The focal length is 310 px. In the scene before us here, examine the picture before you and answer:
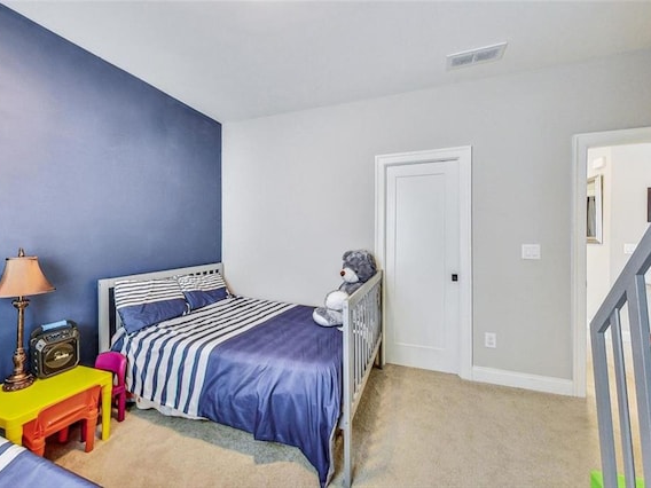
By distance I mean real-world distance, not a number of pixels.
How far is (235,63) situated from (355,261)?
6.11 feet

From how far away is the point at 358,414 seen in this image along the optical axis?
221cm

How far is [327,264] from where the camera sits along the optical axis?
314cm

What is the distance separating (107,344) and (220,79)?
2298 mm

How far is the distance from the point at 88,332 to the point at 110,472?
103 centimetres

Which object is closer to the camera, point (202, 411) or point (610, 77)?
point (202, 411)

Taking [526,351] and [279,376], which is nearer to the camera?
[279,376]

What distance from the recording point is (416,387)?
8.40 feet

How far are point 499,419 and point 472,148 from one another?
6.79ft

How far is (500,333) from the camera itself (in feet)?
8.65

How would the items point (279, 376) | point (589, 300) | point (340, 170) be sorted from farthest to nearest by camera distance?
point (589, 300) → point (340, 170) → point (279, 376)

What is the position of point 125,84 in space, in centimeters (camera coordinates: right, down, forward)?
(-163, -130, 243)

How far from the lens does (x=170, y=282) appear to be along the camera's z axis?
261 cm

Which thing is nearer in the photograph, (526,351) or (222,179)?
(526,351)

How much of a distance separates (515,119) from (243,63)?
2206 millimetres

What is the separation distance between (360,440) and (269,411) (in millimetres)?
643

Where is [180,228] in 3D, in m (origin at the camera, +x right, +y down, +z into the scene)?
(-1.45, -0.15, 3.00)

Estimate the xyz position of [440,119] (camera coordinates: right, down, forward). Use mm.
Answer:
(1003, -1091, 2747)

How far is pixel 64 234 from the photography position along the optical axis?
2051 millimetres

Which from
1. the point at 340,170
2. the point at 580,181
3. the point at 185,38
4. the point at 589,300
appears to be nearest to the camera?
the point at 185,38

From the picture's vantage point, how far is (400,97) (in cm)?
286

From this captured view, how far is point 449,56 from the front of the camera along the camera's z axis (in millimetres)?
2301

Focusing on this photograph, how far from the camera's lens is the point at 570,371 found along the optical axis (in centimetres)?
248
